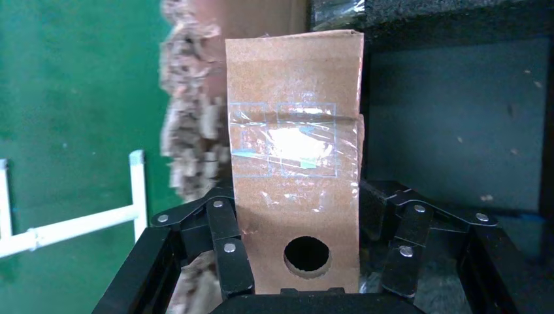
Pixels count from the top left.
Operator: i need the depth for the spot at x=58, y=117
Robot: 30.6 cm
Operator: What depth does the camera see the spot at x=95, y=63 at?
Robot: 32.6 cm
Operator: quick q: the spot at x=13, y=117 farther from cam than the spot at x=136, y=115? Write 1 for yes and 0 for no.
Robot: 0
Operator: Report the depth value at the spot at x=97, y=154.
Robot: 33.3 cm
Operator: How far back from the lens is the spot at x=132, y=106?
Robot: 35.6 cm
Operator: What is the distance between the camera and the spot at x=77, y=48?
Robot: 31.3 cm
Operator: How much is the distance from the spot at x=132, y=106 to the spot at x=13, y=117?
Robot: 11.3 cm
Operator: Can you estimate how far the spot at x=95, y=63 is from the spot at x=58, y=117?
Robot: 7.3 cm
